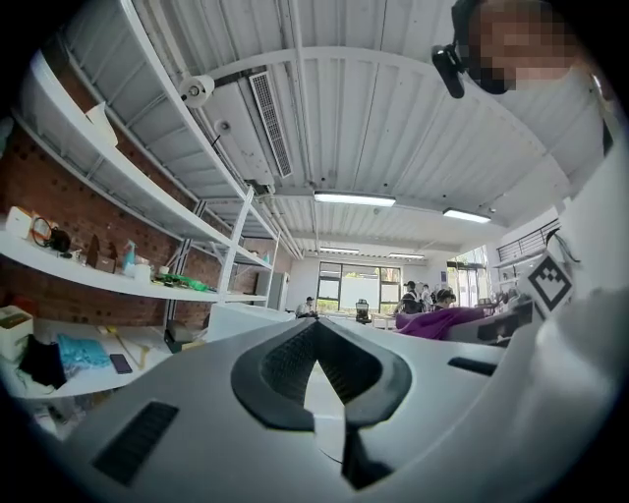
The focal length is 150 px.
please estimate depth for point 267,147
Somewhere near 60.3in.
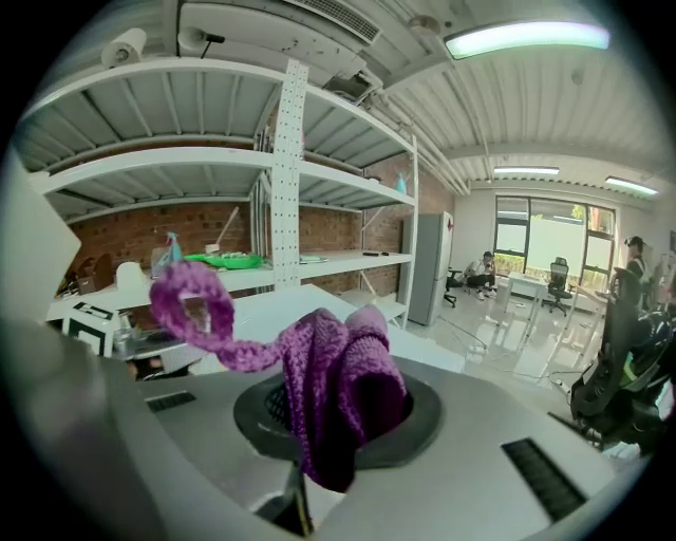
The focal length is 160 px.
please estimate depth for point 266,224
Somewhere near 40.6in.
